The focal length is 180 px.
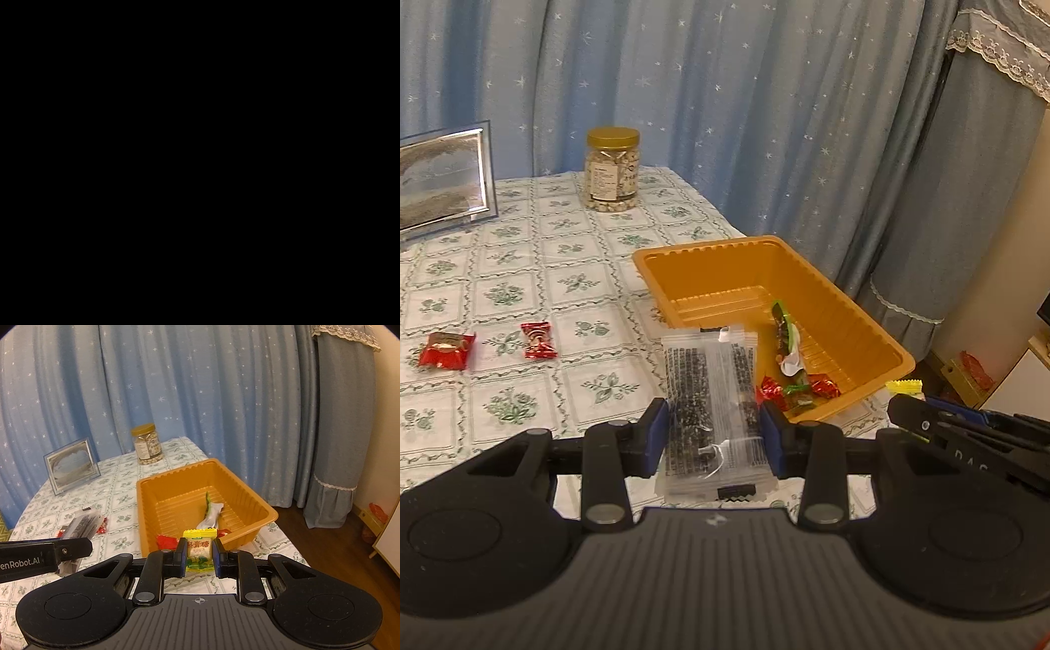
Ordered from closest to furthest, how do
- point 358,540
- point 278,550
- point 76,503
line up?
point 278,550 < point 76,503 < point 358,540

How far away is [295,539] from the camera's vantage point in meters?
1.216

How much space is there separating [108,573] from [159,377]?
36.08 inches

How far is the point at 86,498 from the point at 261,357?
3.791 feet

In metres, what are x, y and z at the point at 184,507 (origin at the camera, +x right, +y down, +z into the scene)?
(-0.035, 0.023, 0.440)

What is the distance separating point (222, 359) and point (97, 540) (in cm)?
97.2

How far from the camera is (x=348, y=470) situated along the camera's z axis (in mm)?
918

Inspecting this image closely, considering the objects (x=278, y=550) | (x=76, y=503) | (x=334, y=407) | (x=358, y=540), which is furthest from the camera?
(x=358, y=540)

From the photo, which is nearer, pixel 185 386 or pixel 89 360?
pixel 89 360

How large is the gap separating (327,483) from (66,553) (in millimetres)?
1349

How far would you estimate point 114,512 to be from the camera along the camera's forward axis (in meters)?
0.470

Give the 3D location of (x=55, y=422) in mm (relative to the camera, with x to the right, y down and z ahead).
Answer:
(-746, -393, 692)

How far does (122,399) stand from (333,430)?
1.168 metres

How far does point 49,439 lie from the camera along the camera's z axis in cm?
71.6

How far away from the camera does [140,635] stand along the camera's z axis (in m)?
0.039

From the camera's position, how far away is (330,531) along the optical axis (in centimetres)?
119.3

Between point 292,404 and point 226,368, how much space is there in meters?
0.506

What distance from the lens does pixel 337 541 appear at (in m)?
1.110

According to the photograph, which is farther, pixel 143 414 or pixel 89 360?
pixel 143 414

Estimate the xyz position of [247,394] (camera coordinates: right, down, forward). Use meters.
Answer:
(0.273, -0.591, 0.924)

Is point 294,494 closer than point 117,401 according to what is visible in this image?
No

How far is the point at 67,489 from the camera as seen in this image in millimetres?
614

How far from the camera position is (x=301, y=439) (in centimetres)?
115.3
